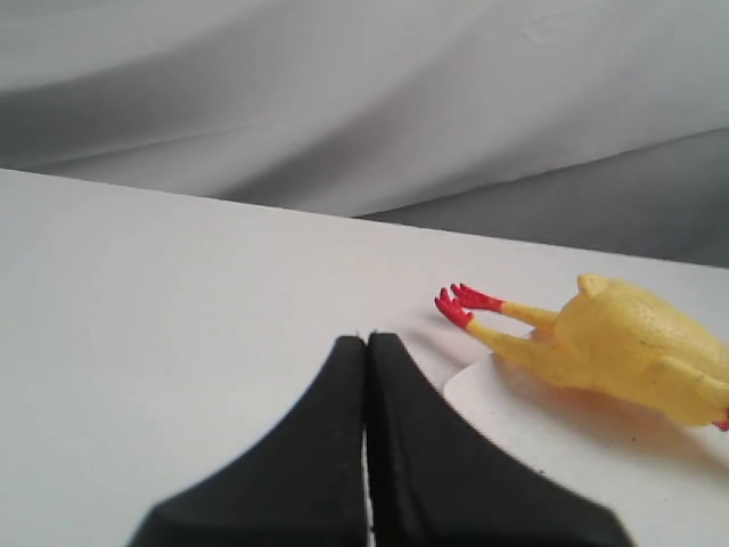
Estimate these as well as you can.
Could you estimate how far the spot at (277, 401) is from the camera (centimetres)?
39.9 cm.
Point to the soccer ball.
I don't see the soccer ball anywhere in the frame.
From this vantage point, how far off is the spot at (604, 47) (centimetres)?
77.8 cm.
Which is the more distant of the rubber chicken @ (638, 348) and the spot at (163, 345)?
The spot at (163, 345).
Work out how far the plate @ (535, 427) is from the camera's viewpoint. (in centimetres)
39.5 cm.
